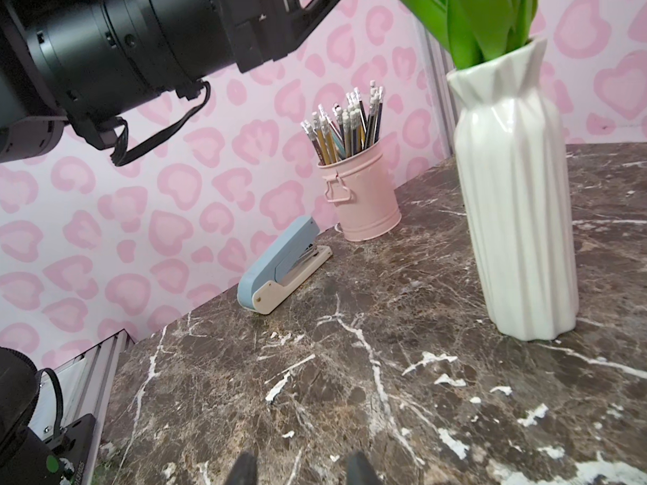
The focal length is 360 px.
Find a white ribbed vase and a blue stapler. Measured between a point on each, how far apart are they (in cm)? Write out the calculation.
White ribbed vase: at (509, 133), depth ≈ 20.1 cm
Blue stapler: at (293, 257), depth ≈ 48.0 cm
Gap across the image ≈ 13.8 cm
Depth gap = 48.0 - 20.1 = 27.9 cm
Straight-line distance = √(gap across the image² + depth gap²) = √(13.8² + 27.9²) = 31.1 cm
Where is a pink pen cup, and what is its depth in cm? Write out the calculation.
Location: (360, 186)
Edges: (347, 158), (378, 235)
Size in the image = √((378 - 347)² + (235 - 158)²) = 83 px
Real size ≈ 11.1 cm
Distance from the camera = focal length × real size / size in the image = 360 × 11.1 / 83 = 48.1 cm
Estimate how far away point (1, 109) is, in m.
0.185
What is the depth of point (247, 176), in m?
0.632
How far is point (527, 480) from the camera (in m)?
0.191
